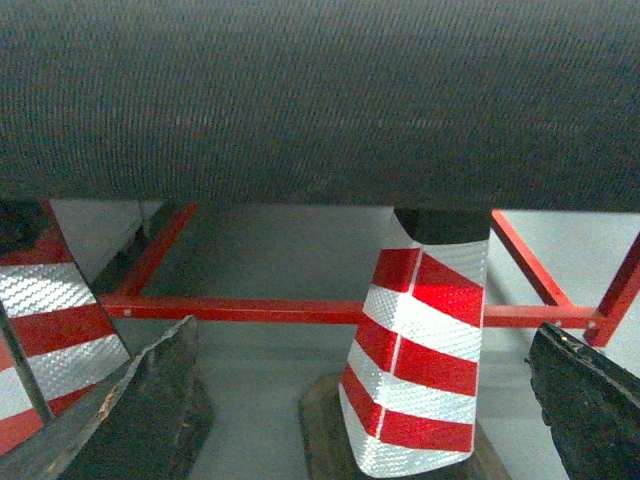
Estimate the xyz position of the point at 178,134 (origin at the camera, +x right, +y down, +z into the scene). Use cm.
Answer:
(-4.1, -3.1, 10.9)

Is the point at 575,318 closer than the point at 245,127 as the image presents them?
No

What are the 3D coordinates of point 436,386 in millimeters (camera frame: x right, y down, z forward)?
(159, 204, 600)

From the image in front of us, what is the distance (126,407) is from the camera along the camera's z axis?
71mm

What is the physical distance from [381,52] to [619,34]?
0.192 ft

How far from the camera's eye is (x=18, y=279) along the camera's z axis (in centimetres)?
49.2

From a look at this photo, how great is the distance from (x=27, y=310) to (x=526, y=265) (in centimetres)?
115.3

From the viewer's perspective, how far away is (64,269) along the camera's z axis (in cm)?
54.7

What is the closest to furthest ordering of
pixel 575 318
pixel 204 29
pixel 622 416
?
pixel 622 416, pixel 204 29, pixel 575 318

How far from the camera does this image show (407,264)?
1.707 ft

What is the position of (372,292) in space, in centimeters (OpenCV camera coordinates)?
(6.8, 6.8, 63.9)

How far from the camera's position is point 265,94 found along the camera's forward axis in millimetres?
105

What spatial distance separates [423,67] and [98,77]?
3.26 inches

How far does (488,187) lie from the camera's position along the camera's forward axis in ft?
0.40

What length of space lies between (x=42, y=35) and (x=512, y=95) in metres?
0.12

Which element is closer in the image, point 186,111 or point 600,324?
point 186,111

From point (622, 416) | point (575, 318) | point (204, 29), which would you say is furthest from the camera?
point (575, 318)

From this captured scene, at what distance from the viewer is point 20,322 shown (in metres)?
0.48

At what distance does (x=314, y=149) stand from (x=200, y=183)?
35 millimetres

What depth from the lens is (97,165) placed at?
0.12 metres

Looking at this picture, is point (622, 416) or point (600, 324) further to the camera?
point (600, 324)

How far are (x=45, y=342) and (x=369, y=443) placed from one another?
0.48 metres

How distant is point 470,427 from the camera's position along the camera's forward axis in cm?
65.5
